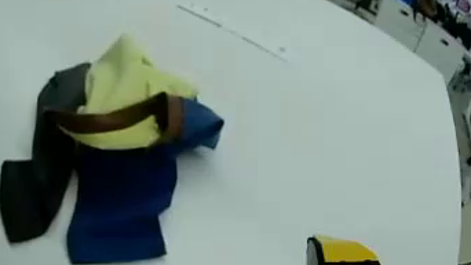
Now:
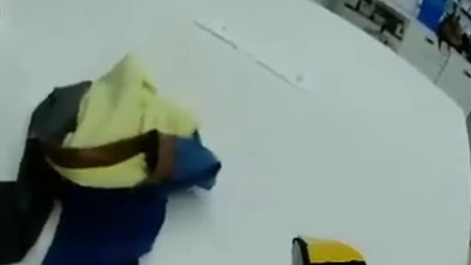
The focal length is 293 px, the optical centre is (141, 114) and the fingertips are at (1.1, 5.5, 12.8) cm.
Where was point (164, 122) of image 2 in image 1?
[168, 87]
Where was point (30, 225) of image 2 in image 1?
[50, 198]
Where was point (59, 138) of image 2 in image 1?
[73, 109]
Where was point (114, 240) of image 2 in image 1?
[134, 201]
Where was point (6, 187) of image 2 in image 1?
[22, 164]
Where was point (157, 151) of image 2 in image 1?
[167, 112]
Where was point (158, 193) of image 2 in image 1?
[169, 153]
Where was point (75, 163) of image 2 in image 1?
[90, 129]
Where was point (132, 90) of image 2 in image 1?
[134, 64]
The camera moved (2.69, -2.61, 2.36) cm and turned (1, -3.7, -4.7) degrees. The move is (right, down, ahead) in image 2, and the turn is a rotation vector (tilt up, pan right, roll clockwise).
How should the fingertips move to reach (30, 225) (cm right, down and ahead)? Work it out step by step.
Match in image 1: (50, 198)
Lens distortion: too large to triangulate
Estimated depth: about 25.0 cm
Right of the camera: about -10.5 cm
Down from the camera: about 10.6 cm
Offset = (right, down, depth) - fingertips = (-10.5, 10.6, 25.0) - (1.1, 5.5, 12.8) = (-11.6, 5.1, 12.2) cm
If I closed now, would that point be between the fingertips? no
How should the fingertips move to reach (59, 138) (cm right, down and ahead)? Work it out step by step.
Match in image 1: (73, 109)
Lens distortion: small
Without the rotation = (73, 109) rotated by (-1, 3.7, 4.7) degrees = (93, 109)
Parallax in x = 93 - 59 = 34 px
Pixels from centre = 93 - 141 = -48 px
Depth = (focal length * move right - pixels from centre * move ahead) / parallax = (293 * 2.69 - (-48) * 2.36) / 34 = (788.17 - (-113.28)) / 34 = 901.45 / 34 = 26.5 cm
Right of the camera: about -7.6 cm
Down from the camera: about 2.3 cm
Offset = (right, down, depth) - fingertips = (-7.6, 2.3, 26.5) - (1.1, 5.5, 12.8) = (-8.7, -3.2, 13.7) cm
If I closed now, would that point be between the fingertips? no
